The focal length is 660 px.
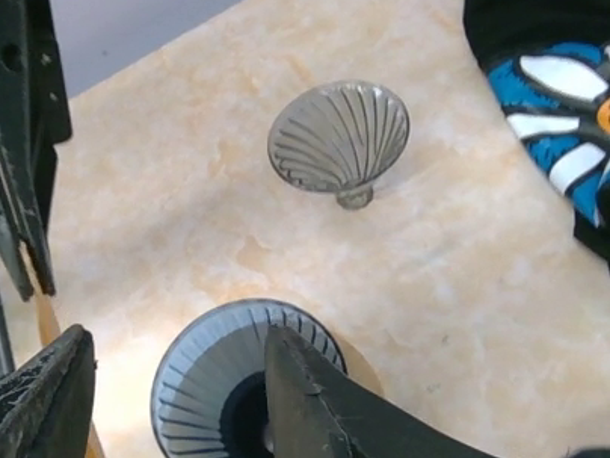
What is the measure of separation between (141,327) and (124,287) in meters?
0.047

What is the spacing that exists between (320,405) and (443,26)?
0.634m

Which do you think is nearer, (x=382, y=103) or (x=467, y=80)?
(x=382, y=103)

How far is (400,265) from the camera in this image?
54.4cm

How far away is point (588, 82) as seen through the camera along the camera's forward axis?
1.797 feet

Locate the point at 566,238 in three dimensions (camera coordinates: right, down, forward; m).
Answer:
(0.194, 0.007, 0.527)

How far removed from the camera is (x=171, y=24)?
806mm

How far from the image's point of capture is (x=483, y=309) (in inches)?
20.05

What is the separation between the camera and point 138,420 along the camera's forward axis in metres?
0.516

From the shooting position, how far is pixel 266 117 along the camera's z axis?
2.180ft

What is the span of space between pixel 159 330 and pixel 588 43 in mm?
432

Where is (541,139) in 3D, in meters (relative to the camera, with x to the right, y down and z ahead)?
(0.183, -0.070, 0.552)

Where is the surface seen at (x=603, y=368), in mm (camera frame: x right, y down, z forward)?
(197, 94, 470)

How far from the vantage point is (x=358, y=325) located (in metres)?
0.523

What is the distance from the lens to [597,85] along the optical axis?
0.543 m

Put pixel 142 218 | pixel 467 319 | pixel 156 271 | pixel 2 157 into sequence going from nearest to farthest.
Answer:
pixel 2 157 → pixel 467 319 → pixel 156 271 → pixel 142 218

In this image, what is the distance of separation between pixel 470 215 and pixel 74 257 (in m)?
0.366

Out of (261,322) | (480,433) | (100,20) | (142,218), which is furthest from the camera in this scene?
(100,20)

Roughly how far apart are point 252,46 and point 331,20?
3.46 inches

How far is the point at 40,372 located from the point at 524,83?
540 mm

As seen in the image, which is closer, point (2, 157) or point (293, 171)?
point (2, 157)

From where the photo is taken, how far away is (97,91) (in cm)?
74.9

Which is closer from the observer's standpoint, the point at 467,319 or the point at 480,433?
the point at 480,433
